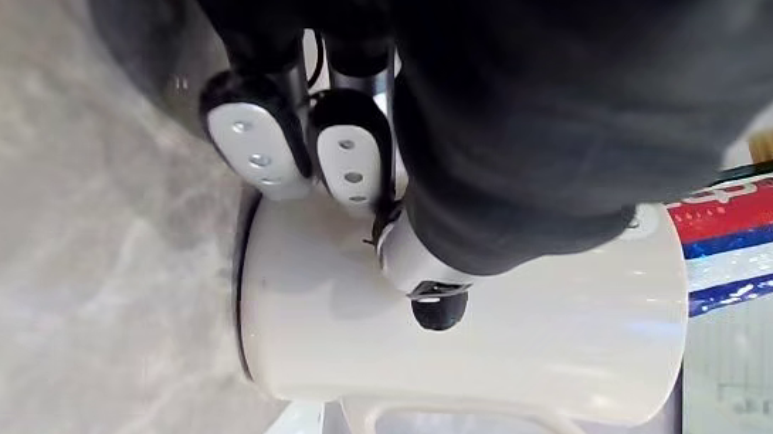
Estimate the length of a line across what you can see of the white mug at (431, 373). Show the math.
Real size ≈ 14.8 cm
Opposite edges: (250, 368), (674, 380)
Apparent size = √((674 − 250)² + (380 − 368)²) = 424 px
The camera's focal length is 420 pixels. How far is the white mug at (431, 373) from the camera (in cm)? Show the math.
Distance = focal length × real size ÷ apparent size = 420 × 14.8 ÷ 424 = 14.7 cm
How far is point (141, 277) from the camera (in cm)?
9.9
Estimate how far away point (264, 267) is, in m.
0.147
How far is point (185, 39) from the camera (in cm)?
10.4
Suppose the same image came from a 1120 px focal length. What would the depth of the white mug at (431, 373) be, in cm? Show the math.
Distance = focal length × real size ÷ apparent size = 1120 × 14.8 ÷ 424 = 39.1 cm
